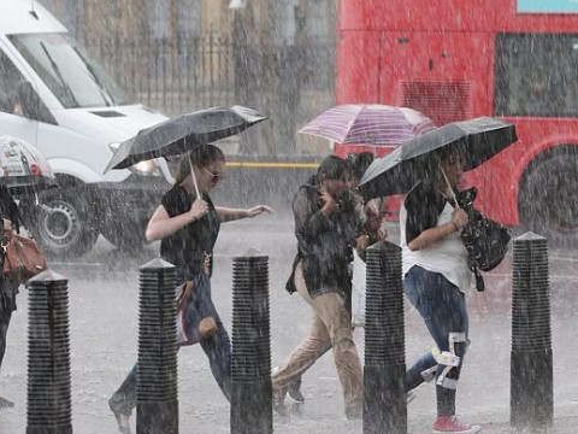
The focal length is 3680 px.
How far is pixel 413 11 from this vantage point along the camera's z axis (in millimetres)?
37293

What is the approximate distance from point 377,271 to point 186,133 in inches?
43.8

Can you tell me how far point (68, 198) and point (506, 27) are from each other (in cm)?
604

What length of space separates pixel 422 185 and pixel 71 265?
16.0m

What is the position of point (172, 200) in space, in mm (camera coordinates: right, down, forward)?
(-529, -74, 16798)

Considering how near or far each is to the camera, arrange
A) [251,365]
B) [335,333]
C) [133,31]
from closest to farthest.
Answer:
[251,365]
[335,333]
[133,31]

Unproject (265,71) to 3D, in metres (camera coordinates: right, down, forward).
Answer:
(-0.42, -2.61, 66.31)

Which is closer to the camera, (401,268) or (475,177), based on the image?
(401,268)

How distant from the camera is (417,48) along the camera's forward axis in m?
37.5

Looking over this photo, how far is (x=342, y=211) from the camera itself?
18.0m

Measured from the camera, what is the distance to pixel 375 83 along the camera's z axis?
37.9 m

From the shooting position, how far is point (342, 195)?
18.0m

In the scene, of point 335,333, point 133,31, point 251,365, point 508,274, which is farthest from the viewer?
point 133,31

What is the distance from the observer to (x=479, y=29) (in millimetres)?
37495

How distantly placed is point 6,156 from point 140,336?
439 centimetres

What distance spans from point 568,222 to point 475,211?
21.4 m

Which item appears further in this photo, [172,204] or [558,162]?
[558,162]

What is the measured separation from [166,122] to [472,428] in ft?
6.65

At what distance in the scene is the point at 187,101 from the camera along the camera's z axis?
69.7 metres

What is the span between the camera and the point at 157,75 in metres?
69.4

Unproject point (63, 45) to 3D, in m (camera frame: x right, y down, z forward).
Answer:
(-2.21, -1.68, 36.08)

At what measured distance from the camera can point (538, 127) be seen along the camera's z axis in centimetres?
3816

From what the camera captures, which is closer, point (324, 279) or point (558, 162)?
point (324, 279)
